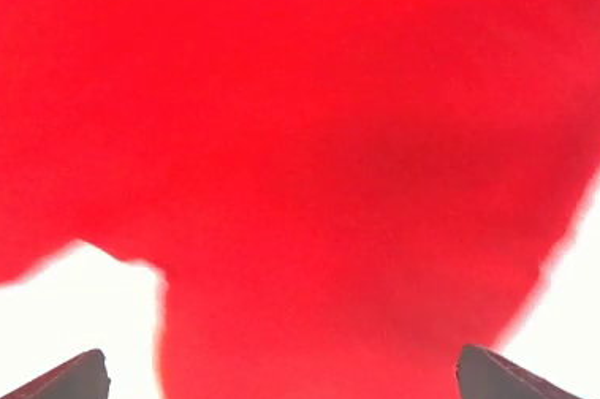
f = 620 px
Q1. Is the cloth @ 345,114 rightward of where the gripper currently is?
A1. yes

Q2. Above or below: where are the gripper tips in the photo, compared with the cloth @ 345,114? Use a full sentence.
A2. In the photo, the gripper tips are below the cloth @ 345,114.

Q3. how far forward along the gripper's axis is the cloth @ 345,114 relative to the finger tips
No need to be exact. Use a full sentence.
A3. In the pointing direction, the distance still to close between the jaws and the cloth @ 345,114 is 0.15 meters.

